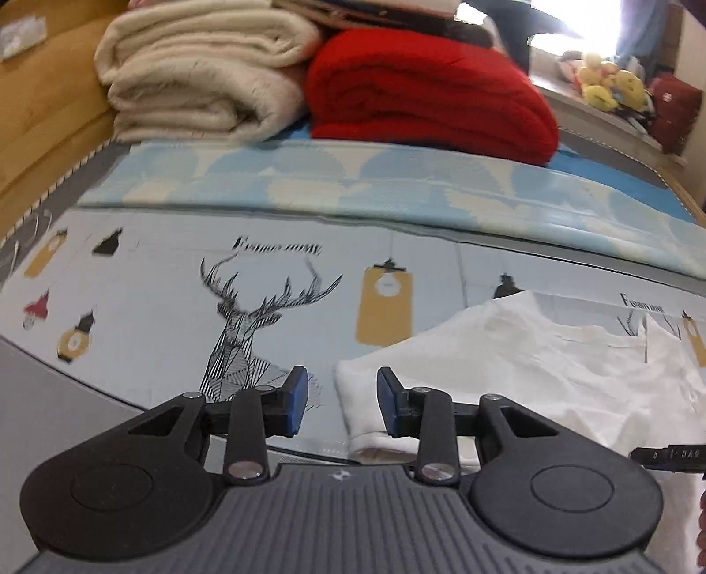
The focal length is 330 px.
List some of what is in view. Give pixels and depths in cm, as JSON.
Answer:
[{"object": "folded cream blanket", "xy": [199, 75], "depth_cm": 53.0}, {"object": "folded red blanket", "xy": [424, 88], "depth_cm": 53.5}, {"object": "light blue patterned cover", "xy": [353, 186], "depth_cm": 53.3}, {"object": "printed bedsheet", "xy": [177, 283], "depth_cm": 38.9}, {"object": "small white garment", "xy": [521, 367], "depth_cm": 32.4}]

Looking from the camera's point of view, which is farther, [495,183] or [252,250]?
[495,183]

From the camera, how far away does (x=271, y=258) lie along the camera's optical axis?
0.420m

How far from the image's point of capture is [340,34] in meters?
0.555

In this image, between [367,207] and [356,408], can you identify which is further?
[367,207]

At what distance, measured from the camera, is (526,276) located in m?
0.419

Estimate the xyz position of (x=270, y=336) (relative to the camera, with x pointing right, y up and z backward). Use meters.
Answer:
(-0.081, -0.045, -0.343)

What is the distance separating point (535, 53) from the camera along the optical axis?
48.38 inches

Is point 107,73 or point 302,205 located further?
point 107,73

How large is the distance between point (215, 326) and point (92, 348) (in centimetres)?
17.4

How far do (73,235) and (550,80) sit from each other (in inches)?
69.65

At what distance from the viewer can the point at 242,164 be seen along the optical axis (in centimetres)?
58.7

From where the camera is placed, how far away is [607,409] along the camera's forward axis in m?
0.280

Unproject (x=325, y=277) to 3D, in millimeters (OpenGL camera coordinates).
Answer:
(-25, 21, -403)

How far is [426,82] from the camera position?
20.58 inches

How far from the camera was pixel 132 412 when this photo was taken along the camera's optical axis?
271mm

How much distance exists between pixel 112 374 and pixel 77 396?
2.31 inches

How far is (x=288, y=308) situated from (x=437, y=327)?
0.169 meters
